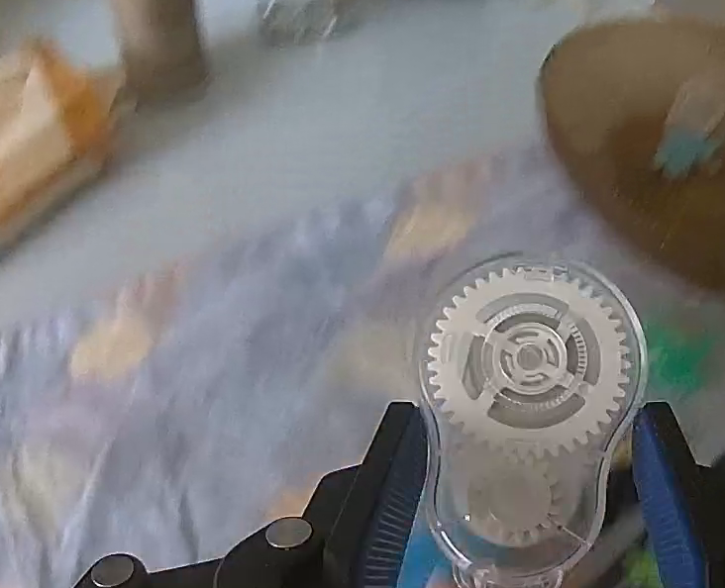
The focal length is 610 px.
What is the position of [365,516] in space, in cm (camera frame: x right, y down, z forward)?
(-0.1, 3.3, 8.8)

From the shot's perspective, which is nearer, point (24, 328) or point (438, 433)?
point (438, 433)

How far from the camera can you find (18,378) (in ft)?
0.991

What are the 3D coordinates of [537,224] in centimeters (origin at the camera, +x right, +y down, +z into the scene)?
(10.3, -4.2, 35.0)

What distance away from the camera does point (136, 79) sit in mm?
436

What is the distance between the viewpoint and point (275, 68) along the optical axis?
47.5 centimetres

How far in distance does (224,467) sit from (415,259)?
15.3 centimetres

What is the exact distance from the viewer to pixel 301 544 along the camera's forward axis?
0.081 meters

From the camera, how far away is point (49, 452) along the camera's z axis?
0.902 ft

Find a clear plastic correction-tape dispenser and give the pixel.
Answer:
(526, 393)

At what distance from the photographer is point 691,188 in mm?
361

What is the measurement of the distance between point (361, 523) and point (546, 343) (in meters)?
0.054

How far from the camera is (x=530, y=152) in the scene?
390 mm

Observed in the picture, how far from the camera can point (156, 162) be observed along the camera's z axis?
0.407m

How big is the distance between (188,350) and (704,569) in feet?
0.912

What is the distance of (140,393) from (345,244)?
14.1 centimetres

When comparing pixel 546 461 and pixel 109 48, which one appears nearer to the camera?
pixel 546 461

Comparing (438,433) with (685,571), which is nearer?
(685,571)
